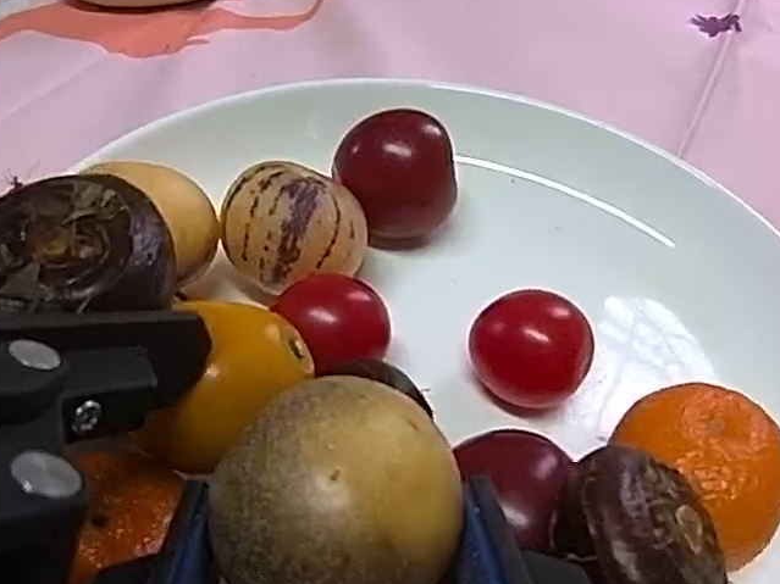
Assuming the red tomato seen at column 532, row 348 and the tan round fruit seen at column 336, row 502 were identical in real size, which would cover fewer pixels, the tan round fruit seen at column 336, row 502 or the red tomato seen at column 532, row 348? the red tomato
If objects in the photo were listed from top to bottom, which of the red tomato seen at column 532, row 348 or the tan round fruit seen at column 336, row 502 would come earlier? the red tomato
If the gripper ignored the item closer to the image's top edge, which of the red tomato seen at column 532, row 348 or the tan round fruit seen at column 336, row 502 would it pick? the tan round fruit
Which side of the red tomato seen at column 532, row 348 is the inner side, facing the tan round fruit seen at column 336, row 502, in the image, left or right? left
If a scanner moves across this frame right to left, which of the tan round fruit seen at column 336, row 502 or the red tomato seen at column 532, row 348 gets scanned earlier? the red tomato
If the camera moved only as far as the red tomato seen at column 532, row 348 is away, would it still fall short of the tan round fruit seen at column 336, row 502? no
